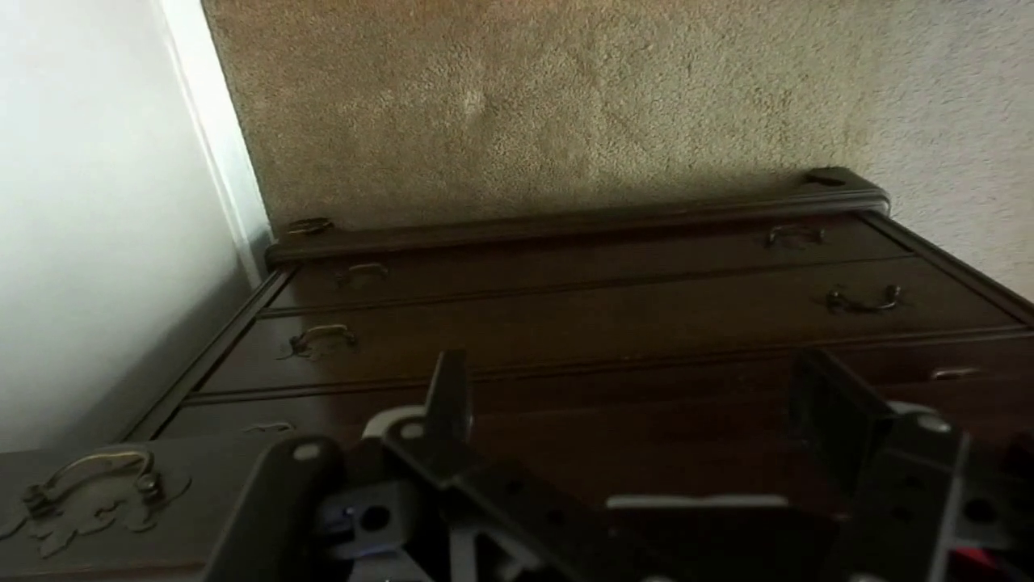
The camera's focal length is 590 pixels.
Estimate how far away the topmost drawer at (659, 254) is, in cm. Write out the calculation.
Actual size ≈ 77.5 cm
Endpoints: (284, 288), (881, 234)
Apparent size = sqrt((881 - 284)^2 + (288 - 234)^2) = 599 px
Depth = focal length * actual size / apparent size = 590 * 77.5 / 599 = 76.3 cm
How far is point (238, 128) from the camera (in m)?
0.89
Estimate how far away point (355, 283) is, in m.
0.78
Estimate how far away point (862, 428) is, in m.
0.13
